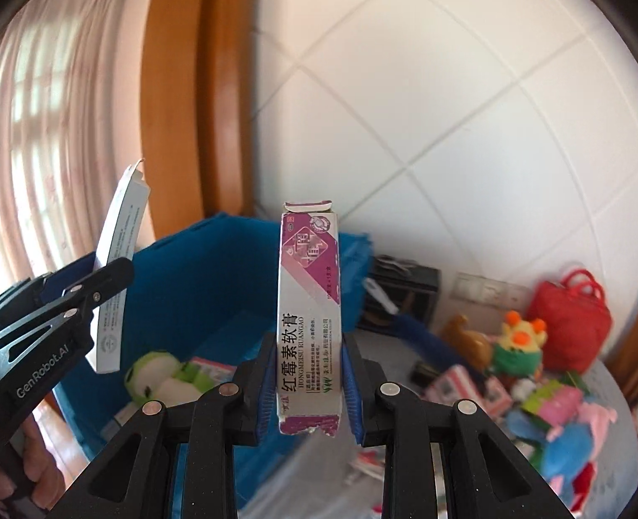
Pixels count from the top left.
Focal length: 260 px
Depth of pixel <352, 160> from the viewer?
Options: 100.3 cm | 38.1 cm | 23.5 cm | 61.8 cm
61.8 cm
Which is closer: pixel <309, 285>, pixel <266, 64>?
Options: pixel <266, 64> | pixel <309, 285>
pixel <309, 285>
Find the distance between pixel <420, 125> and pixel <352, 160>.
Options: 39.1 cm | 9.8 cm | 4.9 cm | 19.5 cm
19.5 cm
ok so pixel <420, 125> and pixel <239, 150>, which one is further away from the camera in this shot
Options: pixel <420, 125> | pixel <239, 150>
pixel <239, 150>
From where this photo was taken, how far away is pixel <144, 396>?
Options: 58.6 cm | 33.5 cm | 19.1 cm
33.5 cm
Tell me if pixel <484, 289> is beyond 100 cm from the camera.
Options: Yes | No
No
